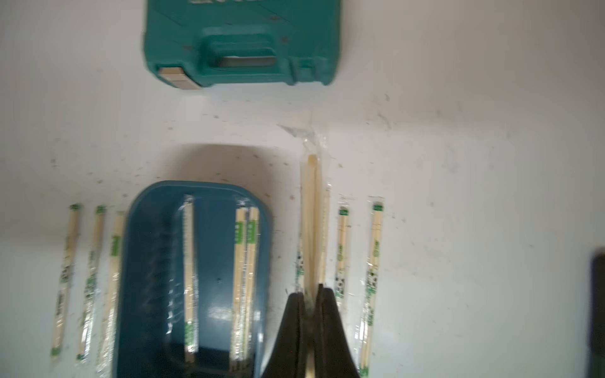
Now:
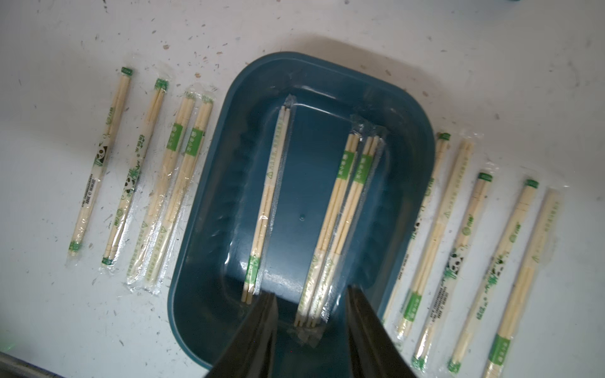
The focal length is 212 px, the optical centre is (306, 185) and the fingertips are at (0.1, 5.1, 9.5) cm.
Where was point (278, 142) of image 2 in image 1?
[187, 230]
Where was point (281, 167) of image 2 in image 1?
[194, 247]
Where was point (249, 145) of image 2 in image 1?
[166, 238]
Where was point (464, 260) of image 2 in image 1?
[346, 280]
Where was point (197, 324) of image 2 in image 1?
out of view
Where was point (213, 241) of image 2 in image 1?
[151, 320]
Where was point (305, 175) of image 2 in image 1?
[214, 248]
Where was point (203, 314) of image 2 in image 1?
out of view
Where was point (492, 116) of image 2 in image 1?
[337, 166]
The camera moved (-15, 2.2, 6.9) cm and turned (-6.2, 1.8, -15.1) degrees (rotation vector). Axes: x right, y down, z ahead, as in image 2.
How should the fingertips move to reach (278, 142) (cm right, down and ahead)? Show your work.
Match in image 1: (187, 230)
Lens distortion: small
Corrected for the turn = (187, 230) rotated by (6.2, -1.8, 15.1) degrees = (175, 174)
Disparity in x = 175 − 278 = -103 px
Pixels from centre = 175 − 306 = -131 px
Depth = (focal length × move right − pixels from centre × move ahead) ÷ disparity = (212 × (-15) − (-131) × 6.9) ÷ (-103) = (-3180 − (-903.9)) ÷ (-103) = -2276.1 ÷ (-103) = 22.1 cm
Right of the camera ≈ -3.0 cm
Down from the camera ≈ -4.2 cm
Offset = (right, down, depth) − fingertips = (-3.0, -4.2, 22.1) − (0.1, 5.1, 9.5) = (-3.1, -9.3, 12.6) cm
Between the fingers? no
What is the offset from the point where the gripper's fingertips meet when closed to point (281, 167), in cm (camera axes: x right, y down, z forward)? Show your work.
Match in image 1: (194, 247)
Lens distortion: small
Corrected for the turn = (194, 247) rotated by (6.2, -1.8, 15.1) degrees = (178, 192)
Disparity in x = 178 − 281 = -103 px
Pixels from centre = 178 − 306 = -128 px
Depth = (focal length × move right − pixels from centre × move ahead) ÷ disparity = (212 × (-15) − (-128) × 6.9) ÷ (-103) = (-3180 − (-883.2)) ÷ (-103) = -2296.8 ÷ (-103) = 22.3 cm
Right of the camera = (x − centre x) × depth ÷ focal length = (281 − 306) × 22.3 ÷ 212 = -2.6 cm
Down from the camera = (y − centre y) × depth ÷ focal length = (167 − 185) × 22.3 ÷ 212 = -1.9 cm
Offset = (right, down, depth) − fingertips = (-2.6, -1.9, 22.3) − (0.1, 5.1, 9.5) = (-2.7, -7.0, 12.8) cm
Between the fingers? no
